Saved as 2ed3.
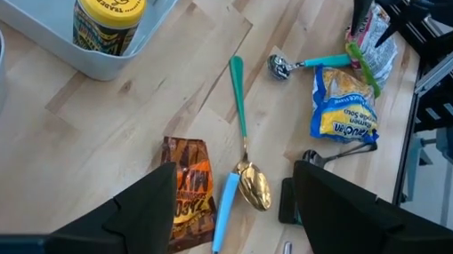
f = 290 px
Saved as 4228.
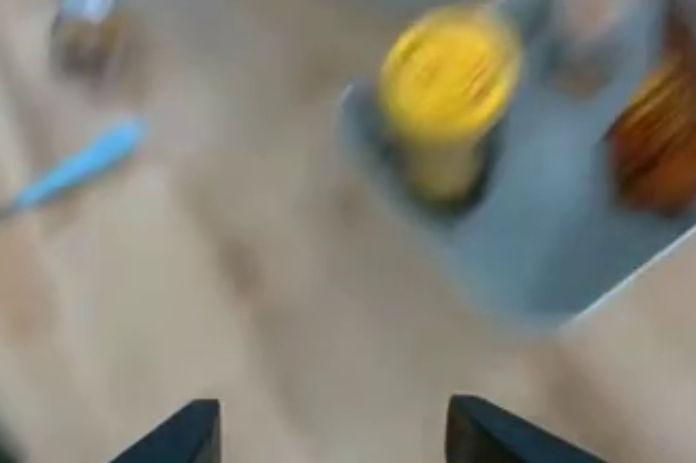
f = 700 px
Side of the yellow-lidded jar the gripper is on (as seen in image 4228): left
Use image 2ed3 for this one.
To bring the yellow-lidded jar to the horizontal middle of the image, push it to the right.
